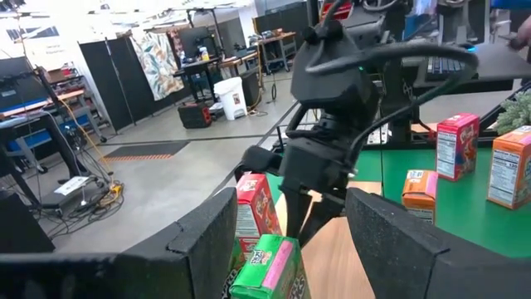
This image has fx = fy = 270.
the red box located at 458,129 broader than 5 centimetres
yes
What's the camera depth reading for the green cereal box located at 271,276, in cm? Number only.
23.8
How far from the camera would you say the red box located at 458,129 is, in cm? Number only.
51.0
